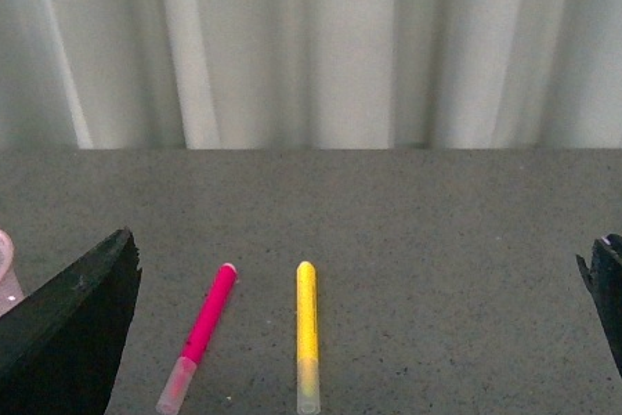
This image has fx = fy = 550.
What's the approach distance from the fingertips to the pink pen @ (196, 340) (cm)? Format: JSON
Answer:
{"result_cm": 19.1}
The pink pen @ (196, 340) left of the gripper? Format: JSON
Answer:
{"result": true}
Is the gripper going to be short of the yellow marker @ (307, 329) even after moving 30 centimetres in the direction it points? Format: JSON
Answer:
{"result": false}
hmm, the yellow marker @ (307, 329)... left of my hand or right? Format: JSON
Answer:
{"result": "left"}
